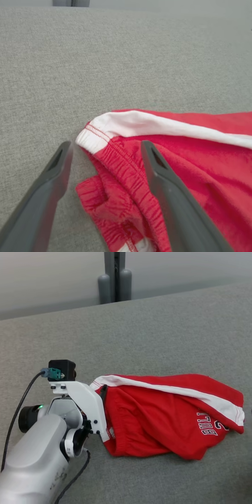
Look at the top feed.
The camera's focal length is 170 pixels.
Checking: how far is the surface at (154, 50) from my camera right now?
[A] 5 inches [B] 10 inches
B
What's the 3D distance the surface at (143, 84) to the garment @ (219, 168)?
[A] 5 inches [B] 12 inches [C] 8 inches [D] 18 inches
A
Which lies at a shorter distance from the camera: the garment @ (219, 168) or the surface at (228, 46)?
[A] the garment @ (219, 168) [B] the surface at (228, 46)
A
